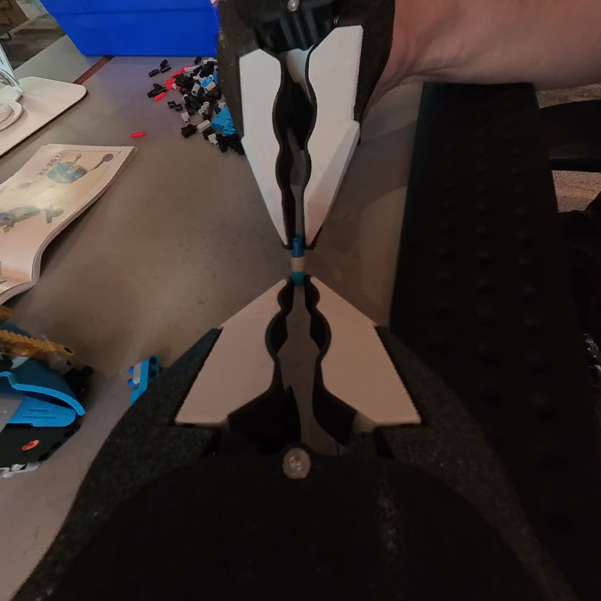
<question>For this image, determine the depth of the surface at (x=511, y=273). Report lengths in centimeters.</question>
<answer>15.8 centimeters</answer>
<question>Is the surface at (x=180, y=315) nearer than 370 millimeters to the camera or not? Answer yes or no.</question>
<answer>yes</answer>
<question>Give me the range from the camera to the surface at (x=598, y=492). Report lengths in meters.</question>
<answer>0.108 meters</answer>
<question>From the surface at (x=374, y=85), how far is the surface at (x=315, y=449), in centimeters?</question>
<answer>19.1 centimeters</answer>
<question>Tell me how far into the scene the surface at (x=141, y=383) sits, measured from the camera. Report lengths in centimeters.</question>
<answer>15.8 centimeters</answer>
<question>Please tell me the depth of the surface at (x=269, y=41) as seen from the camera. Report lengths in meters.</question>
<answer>0.132 meters</answer>
